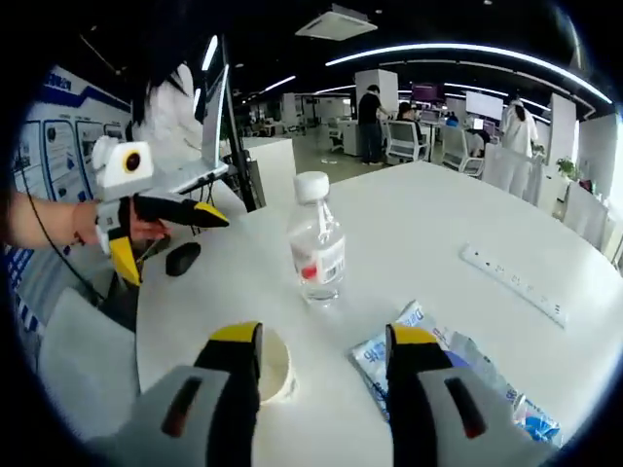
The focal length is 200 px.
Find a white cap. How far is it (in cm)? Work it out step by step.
Position in the image: (310, 184)
Edge pixels: (295, 190), (328, 181)
Size in the image = √((328 - 295)² + (190 - 181)²) = 34 px
Actual size ≈ 3.1 cm
Depth = focal length · actual size / size in the image = 200 · 3.1 / 34 = 18.2 cm
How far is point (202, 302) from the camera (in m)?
0.281
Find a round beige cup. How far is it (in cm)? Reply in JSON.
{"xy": [277, 383], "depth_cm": 11.6}
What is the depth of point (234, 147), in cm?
52.2
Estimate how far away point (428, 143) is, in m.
2.703
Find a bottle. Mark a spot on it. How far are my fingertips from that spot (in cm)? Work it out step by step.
Where the fingertips would meet: pixel (337, 319), depth ≈ 12.8 cm
Bottle: pixel (316, 237), depth ≈ 19.7 cm
Forward = object depth - fingertip depth = 19.7 - 12.8 = 6.9 cm
Right of the fingertips ≈ -1.5 cm
Down from the fingertips ≈ -5.4 cm
Distance = √(forward² + right² + down²) = √(6.9² + (-1.5)² + (-5.4)²) = 8.9 cm
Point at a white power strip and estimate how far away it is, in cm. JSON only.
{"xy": [472, 255], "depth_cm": 31.6}
